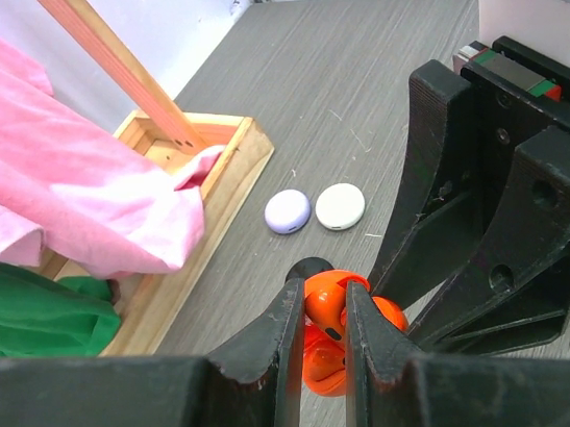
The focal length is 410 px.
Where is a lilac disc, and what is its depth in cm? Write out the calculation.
Location: (289, 207)
Edges: (265, 211), (310, 211)
Size in pixels = 310 - 265 = 45 px
Real size ~ 4.7 cm
Depth = focal length * real size / size in pixels = 410 * 4.7 / 45 = 42.8 cm
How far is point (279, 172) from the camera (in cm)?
47.5
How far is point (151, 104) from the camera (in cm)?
46.6
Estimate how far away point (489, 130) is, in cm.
13.2
